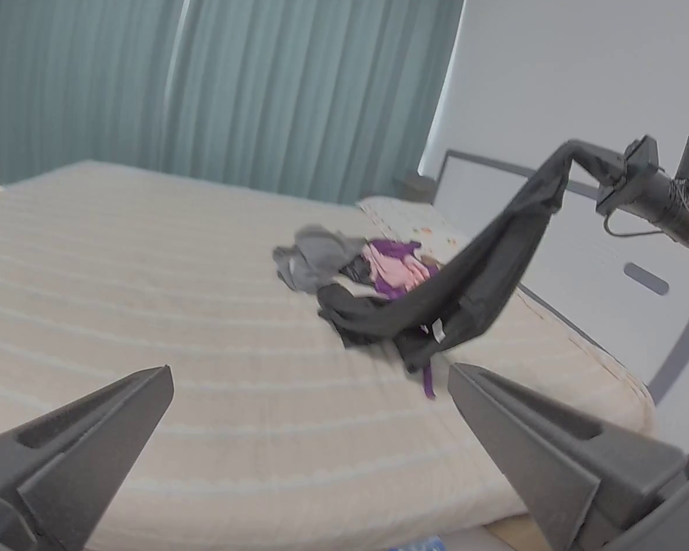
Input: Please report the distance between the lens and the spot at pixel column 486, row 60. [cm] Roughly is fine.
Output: 132
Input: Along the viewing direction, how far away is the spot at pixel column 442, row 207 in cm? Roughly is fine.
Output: 163
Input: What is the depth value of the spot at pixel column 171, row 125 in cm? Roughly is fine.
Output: 148
